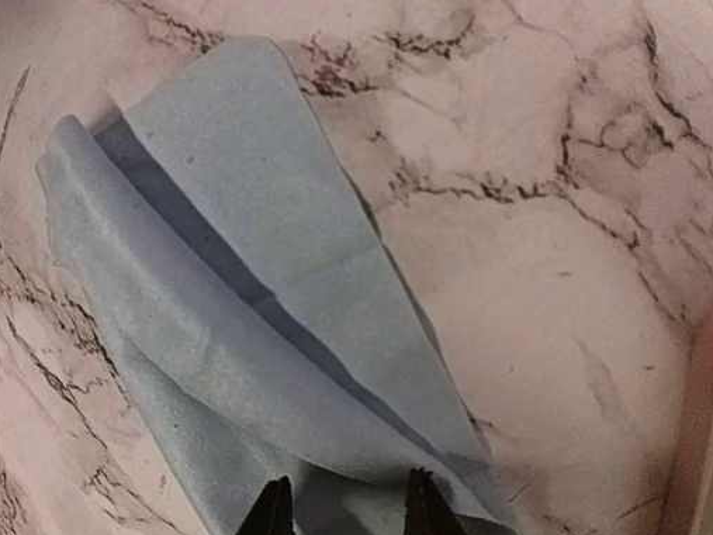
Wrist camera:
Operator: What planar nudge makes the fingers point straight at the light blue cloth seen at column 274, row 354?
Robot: Left 1.5 cm / up 2.8 cm
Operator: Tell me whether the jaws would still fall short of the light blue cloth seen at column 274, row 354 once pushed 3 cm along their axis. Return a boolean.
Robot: False
